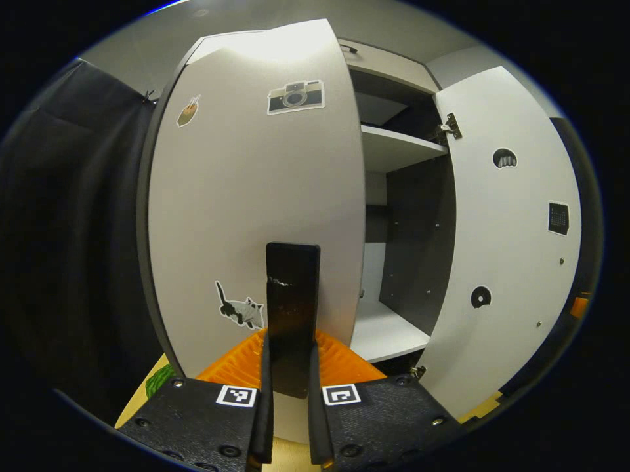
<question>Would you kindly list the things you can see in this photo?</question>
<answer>I can see a cupboard with pale doors, white shelves, several stickers, a dark curtain, and a black and orange gripper with printed markers.</answer>
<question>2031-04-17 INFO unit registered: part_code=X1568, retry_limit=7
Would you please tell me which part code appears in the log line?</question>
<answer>The part code in the log line is X1568.</answer>
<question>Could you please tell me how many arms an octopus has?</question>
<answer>An octopus has eight arms.</answer>
<question>I need to know: is the cat at (240, 307) nearer the camera than the shelf at (396, 147) is?</question>
<answer>yes</answer>
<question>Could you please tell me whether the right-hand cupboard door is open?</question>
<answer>Yes, the right-hand cupboard door is open.</answer>
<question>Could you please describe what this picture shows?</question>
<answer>A black and orange gripper is in front of a pale cupboard decorated with stickers, with its right door open to show mostly empty shelves.</answer>
